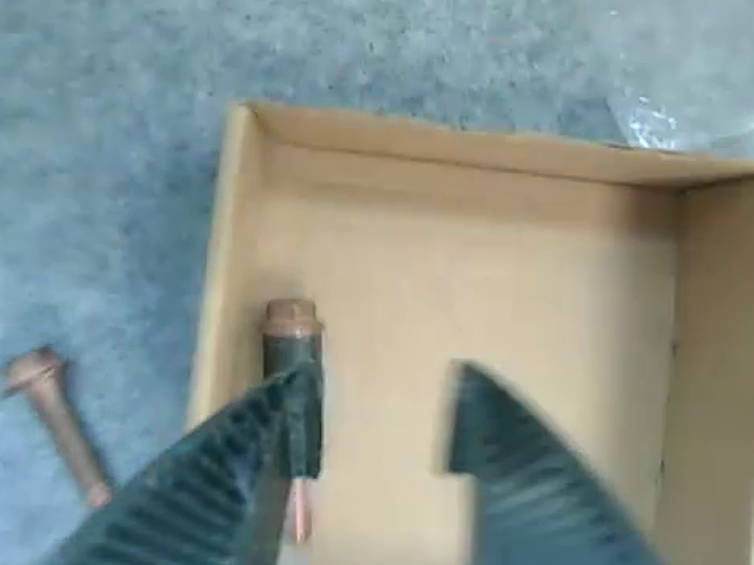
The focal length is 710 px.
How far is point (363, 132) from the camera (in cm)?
19.6
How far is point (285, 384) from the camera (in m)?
0.114
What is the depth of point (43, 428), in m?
0.222
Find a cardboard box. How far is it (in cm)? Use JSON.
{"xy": [616, 277], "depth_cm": 23.7}
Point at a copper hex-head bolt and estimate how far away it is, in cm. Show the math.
Pixel: (32, 373)
Edge pixels: (19, 357), (101, 468)
Apparent size = √((101 - 19)² + (468 - 357)²) = 138 px
True size ≈ 4.2 cm
Distance from the camera = focal length · true size / apparent size = 710 · 4.2 / 138 = 21.6 cm
